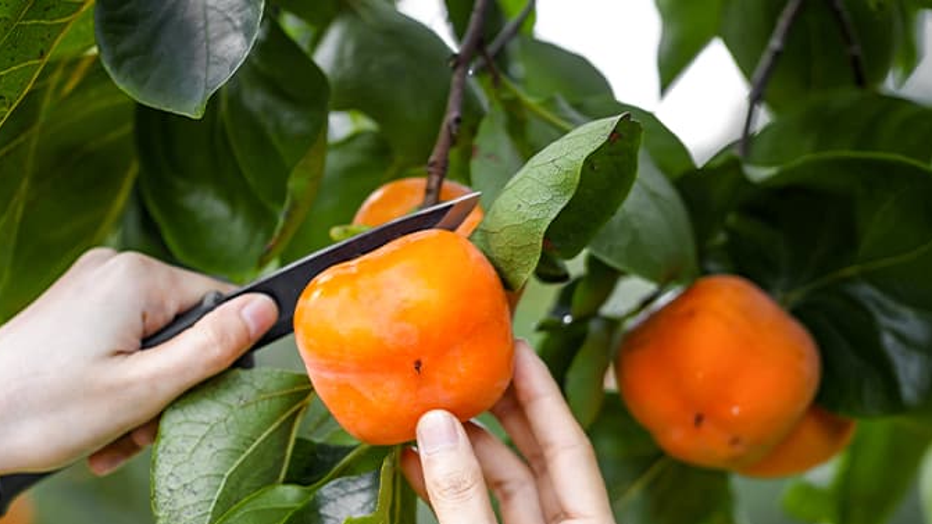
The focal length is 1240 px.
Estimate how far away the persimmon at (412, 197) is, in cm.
66.9
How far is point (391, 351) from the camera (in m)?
0.55
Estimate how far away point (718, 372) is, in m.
0.70
